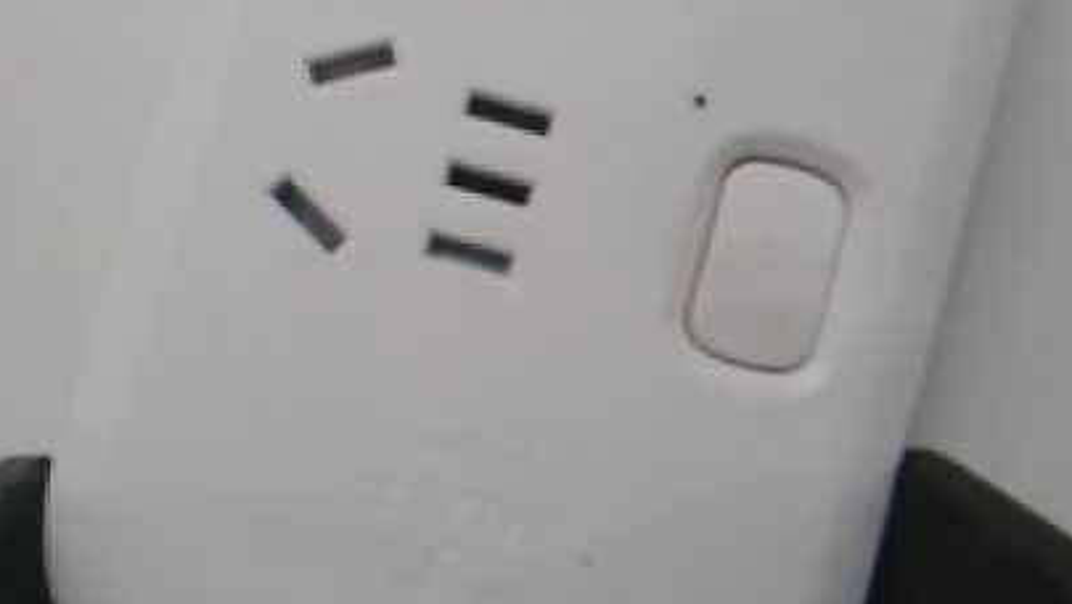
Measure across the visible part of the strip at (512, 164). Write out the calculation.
Actual size ≈ 6.8 cm
Opposite edges: (186, 78), (949, 280)
Size in the image = √((949 − 186)² + (280 − 78)²) = 789 px
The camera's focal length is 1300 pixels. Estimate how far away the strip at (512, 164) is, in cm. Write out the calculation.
Distance = focal length × actual size / size in the image = 1300 × 6.8 / 789 = 11.2 cm
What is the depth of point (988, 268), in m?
0.142
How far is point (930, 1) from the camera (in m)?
0.114
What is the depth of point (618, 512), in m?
0.109
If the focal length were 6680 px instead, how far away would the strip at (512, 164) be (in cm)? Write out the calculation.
Distance = focal length × actual size / size in the image = 6680 × 6.8 / 789 = 57.6 cm
